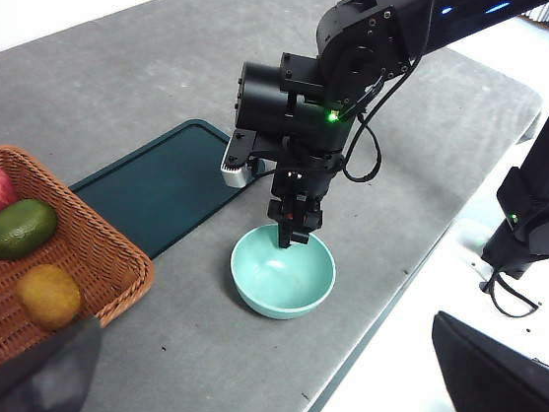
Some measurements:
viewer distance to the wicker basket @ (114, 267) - 0.500 meters
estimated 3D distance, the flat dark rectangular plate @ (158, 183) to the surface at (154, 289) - 0.173 meters
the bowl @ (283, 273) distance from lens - 0.556 meters
